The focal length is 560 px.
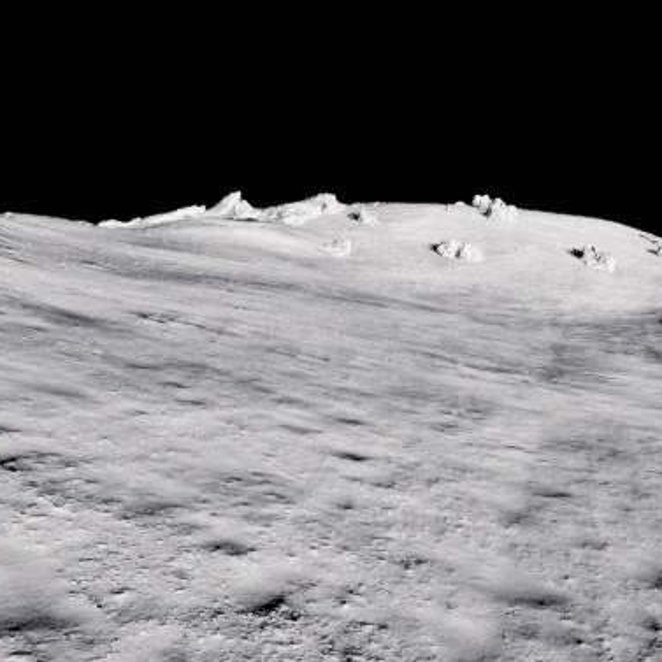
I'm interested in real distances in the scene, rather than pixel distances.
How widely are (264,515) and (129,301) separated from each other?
13.6 meters

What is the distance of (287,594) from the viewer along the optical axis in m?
5.93

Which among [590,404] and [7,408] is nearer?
[7,408]

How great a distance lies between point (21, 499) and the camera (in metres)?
6.48

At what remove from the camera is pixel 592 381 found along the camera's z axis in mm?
24495

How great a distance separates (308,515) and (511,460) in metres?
6.18

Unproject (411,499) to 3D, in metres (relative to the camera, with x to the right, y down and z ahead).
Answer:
(1.32, 2.79, 9.08)

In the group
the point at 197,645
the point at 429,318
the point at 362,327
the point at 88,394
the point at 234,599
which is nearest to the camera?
the point at 197,645

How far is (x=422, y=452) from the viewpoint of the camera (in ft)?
37.5

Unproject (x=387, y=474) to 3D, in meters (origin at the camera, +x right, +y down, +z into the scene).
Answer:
(0.99, 2.59, 9.85)

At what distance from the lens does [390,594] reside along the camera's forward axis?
20.9 feet

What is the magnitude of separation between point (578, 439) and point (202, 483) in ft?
36.1

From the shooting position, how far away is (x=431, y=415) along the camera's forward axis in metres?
14.2

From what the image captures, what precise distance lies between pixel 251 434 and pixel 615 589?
20.3 feet

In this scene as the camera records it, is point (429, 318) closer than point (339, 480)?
No

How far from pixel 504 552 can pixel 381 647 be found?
3.31 meters

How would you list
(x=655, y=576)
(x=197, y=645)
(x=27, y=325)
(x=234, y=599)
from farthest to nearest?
(x=27, y=325), (x=655, y=576), (x=234, y=599), (x=197, y=645)

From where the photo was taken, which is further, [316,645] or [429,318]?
[429,318]

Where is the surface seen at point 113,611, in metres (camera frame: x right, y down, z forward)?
(-2.05, 2.65, 5.06)

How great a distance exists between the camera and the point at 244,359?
1522 cm

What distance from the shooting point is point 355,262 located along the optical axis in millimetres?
75915

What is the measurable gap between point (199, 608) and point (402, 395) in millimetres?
10600

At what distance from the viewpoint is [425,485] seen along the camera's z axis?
32.1 ft
